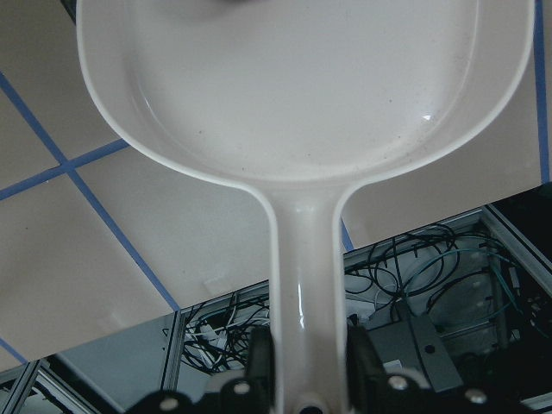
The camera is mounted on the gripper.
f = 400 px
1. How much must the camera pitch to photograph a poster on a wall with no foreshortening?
57°
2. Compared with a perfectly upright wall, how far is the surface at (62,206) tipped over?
90°
